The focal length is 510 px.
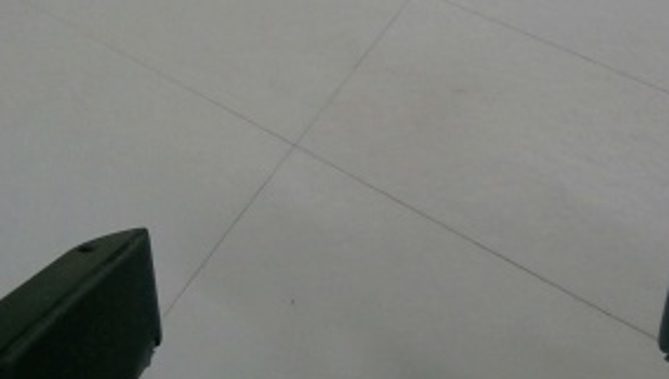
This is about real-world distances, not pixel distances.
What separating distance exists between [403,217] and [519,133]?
0.056 metres

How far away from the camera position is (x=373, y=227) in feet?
0.593

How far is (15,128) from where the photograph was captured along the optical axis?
214mm

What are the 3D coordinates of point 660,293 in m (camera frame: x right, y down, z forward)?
(0.107, 0.034, 0.161)

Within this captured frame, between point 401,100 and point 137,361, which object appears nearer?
point 137,361

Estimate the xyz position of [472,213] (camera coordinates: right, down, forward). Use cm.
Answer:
(4.9, 0.8, 18.0)

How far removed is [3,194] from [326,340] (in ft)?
0.448

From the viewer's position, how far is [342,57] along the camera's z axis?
0.706ft

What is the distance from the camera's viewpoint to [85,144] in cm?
20.7

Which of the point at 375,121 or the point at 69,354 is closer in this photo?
the point at 69,354

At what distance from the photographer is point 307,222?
0.184 metres

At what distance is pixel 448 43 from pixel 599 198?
0.087 metres

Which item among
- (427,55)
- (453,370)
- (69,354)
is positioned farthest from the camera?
(427,55)

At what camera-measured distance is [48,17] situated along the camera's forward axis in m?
0.240

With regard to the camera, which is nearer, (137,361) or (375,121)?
(137,361)

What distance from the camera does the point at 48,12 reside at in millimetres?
241

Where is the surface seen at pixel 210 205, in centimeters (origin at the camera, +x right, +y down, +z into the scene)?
(-4.5, 0.6, 19.0)

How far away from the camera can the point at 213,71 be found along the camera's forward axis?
0.715ft

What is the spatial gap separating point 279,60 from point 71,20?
3.87 inches

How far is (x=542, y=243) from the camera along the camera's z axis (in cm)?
17.2

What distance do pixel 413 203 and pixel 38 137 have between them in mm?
151

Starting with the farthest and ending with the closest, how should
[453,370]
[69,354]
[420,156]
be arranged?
[420,156]
[453,370]
[69,354]
